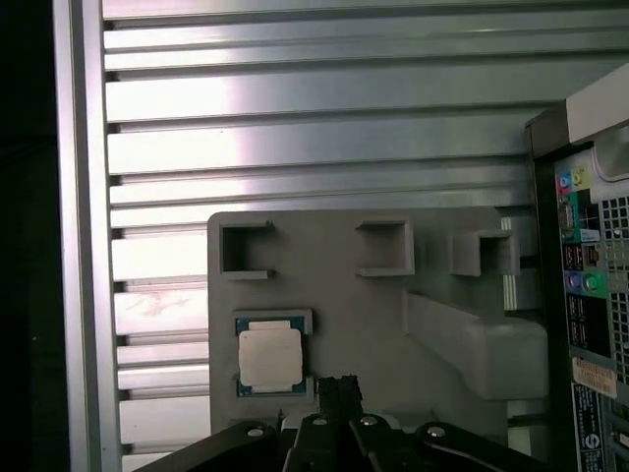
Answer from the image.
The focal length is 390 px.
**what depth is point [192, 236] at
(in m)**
about 0.290 metres

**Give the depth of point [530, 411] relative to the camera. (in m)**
about 0.291 metres

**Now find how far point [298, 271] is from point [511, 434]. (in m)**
about 0.202 metres

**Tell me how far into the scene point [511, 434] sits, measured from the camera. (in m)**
about 0.290 metres

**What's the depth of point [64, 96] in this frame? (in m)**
about 0.290 metres

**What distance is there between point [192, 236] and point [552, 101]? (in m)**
about 0.295 metres

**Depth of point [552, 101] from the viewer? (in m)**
about 0.299 metres

